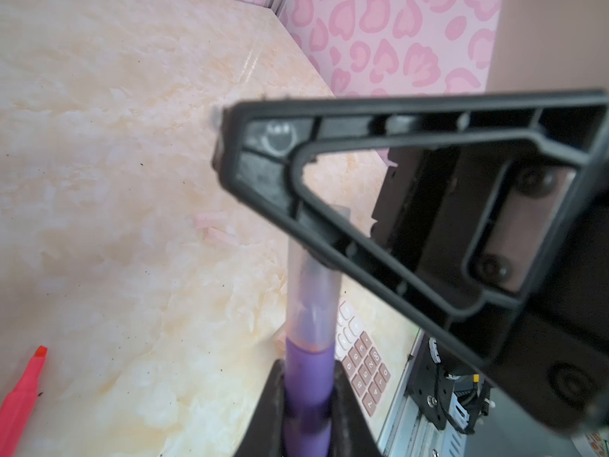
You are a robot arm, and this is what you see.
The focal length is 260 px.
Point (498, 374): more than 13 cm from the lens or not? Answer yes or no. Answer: No.
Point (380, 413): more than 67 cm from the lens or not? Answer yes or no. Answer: No.
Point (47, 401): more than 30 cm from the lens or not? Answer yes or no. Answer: No.
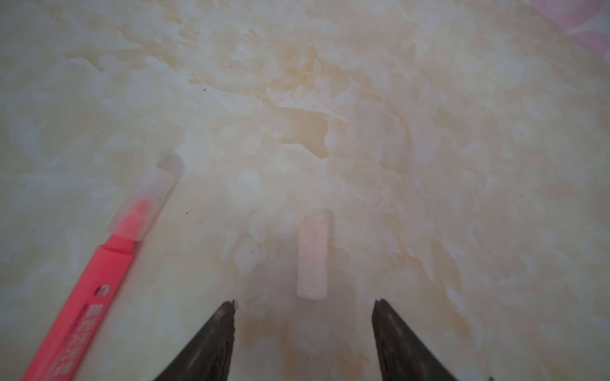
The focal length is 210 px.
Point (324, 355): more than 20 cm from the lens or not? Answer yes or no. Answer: No.
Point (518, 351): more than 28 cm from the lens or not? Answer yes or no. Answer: No.
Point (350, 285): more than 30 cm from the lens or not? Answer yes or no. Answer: No.
